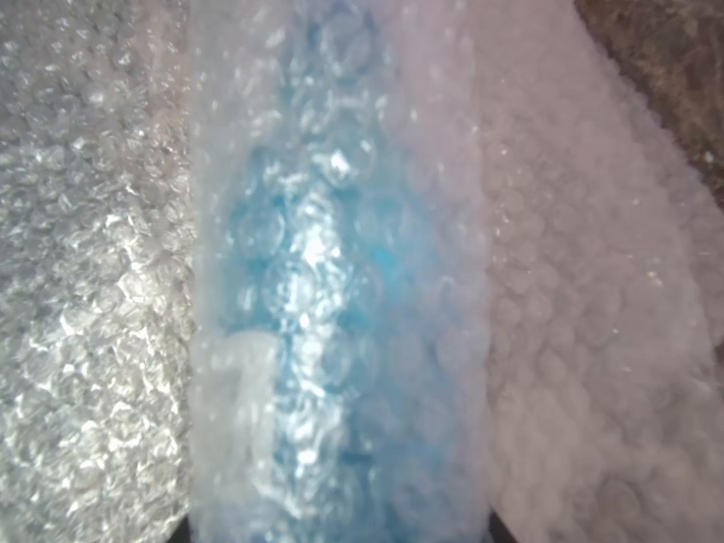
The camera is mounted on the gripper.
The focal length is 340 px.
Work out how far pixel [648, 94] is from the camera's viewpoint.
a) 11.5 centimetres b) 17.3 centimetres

b

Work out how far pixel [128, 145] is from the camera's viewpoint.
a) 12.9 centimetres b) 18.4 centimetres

a

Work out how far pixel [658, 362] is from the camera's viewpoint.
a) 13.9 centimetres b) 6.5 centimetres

a

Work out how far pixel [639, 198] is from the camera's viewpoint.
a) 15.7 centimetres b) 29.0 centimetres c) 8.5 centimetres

a

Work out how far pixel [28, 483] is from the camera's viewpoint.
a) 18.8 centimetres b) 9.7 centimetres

b

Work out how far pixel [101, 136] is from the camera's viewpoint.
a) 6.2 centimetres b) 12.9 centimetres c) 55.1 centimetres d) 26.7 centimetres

b

